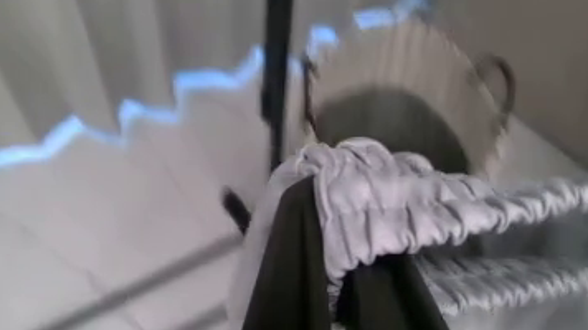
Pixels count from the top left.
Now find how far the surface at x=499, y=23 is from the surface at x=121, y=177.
111.9 cm

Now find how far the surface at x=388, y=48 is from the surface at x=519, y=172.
57.8 cm

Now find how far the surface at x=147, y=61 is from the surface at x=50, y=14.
26.0 cm

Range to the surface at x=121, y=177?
134.2 cm

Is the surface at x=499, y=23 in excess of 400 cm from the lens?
no

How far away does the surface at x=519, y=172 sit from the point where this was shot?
144.6 cm

